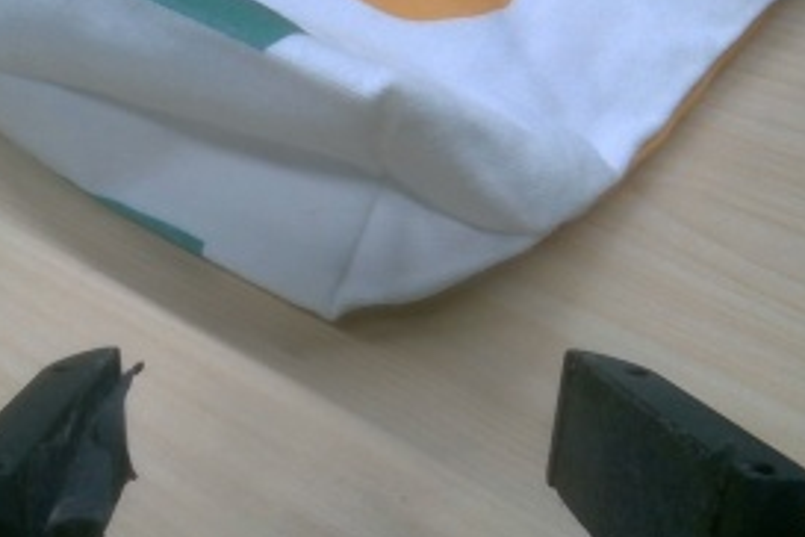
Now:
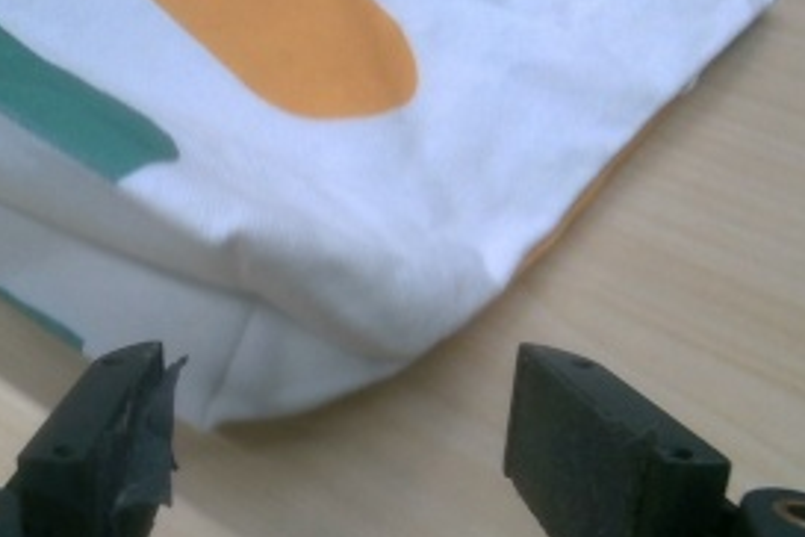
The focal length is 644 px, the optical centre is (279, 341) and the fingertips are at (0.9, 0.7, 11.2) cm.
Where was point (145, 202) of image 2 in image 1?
[295, 64]
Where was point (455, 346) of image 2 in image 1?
[565, 244]
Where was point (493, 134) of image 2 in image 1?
[596, 34]
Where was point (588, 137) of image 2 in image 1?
[694, 35]
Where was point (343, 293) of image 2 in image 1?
[482, 158]
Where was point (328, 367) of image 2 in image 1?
[455, 247]
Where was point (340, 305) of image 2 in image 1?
[479, 170]
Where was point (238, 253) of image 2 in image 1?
[388, 110]
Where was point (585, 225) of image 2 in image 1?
[690, 128]
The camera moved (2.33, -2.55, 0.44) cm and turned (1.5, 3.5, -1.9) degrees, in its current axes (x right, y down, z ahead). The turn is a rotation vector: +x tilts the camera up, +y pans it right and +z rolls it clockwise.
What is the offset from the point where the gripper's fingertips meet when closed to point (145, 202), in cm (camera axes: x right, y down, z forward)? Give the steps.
Same point in image 1: (295, 64)
Lens distortion: small
With the camera's turn undone = (295, 64) rotated by (-1.5, -3.5, 1.9) degrees = (264, 84)
Shift in x = 264 − 145 = 119 px
Pixels from centre = 264 − 279 = -15 px
Depth = (focal length × move right − pixels from centre × move ahead) ÷ shift = (644 × 2.33 − (-15) × 0.44) ÷ 119 = (1500.52 − (-6.6)) ÷ 119 = 1507.12 ÷ 119 = 12.7 cm
Right of the camera = (x − centre x) × depth ÷ focal length = (145 − 279) × 12.7 ÷ 644 = -2.6 cm
Down from the camera = (y − centre y) × depth ÷ focal length = (202 − 341) × 12.7 ÷ 644 = -2.7 cm
From the fingertips = (right, down, depth) − fingertips = (-2.6, -2.7, 12.7) − (0.9, 0.7, 11.2) = (-3.5, -3.4, 1.5) cm
Would closing now pinch that exact spot? no
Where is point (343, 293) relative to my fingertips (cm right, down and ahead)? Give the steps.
Same point in image 1: (482, 158)
Lens distortion: small
With the camera's turn undone = (482, 158) rotated by (-1.5, -3.5, 1.9) degrees = (444, 185)
Shift in y = 185 − 293 = -108 px
Pixels from centre = 185 − 341 = -156 px
Depth = (focal length × move down − pixels from centre × move ahead) ÷ shift = (644 × (-2.55) − (-156) × 0.44) ÷ (-108) = (-1642.2 − (-68.64)) ÷ (-108) = -1573.56 ÷ (-108) = 14.6 cm
Right of the camera = (x − centre x) × depth ÷ focal length = (343 − 279) × 14.6 ÷ 644 = 1.5 cm
Down from the camera = (y − centre y) × depth ÷ focal length = (293 − 341) × 14.6 ÷ 644 = -1.1 cm
From the fingertips = (right, down, depth) − fingertips = (1.5, -1.1, 14.6) − (0.9, 0.7, 11.2) = (0.6, -1.8, 3.4) cm
Would closing now pinch that exact spot? no
